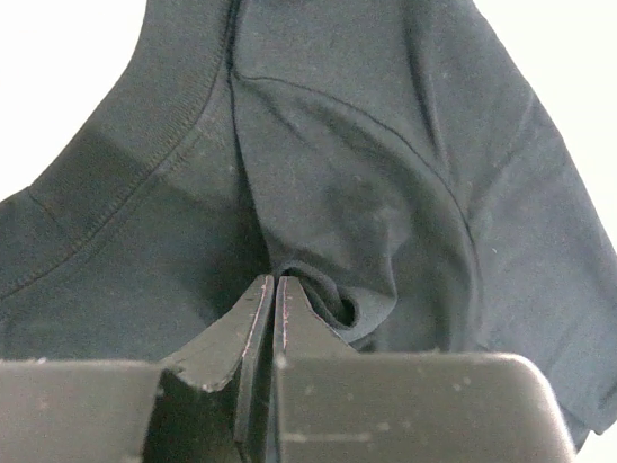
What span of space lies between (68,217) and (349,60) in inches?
4.65

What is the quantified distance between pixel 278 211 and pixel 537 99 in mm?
157

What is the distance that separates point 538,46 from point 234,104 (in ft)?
0.568

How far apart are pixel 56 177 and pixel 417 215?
0.495ft

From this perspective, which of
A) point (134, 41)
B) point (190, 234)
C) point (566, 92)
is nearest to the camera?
point (134, 41)

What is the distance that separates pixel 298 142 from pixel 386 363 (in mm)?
147

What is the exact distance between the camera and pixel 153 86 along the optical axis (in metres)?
0.142

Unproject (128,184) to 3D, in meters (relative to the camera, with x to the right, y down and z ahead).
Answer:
(-0.061, -0.016, 0.147)

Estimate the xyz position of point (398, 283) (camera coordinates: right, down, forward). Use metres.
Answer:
(0.044, 0.026, 0.220)

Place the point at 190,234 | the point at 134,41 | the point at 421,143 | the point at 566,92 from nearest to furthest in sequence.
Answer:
the point at 134,41
the point at 190,234
the point at 421,143
the point at 566,92

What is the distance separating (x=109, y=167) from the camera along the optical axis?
0.469 feet

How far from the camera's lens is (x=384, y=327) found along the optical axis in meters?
0.224

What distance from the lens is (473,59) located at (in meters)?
0.203

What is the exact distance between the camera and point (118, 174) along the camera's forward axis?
0.145 m

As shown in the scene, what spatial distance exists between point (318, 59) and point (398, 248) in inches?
3.75

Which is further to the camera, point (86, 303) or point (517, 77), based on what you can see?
point (517, 77)

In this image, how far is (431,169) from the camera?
0.207m

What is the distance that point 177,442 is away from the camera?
37 millimetres

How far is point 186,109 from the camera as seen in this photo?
0.485 feet

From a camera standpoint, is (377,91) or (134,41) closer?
(134,41)

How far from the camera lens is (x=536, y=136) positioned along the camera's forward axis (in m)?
0.240

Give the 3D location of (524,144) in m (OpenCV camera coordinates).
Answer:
(0.115, -0.046, 0.238)

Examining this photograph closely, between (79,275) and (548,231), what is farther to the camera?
(548,231)
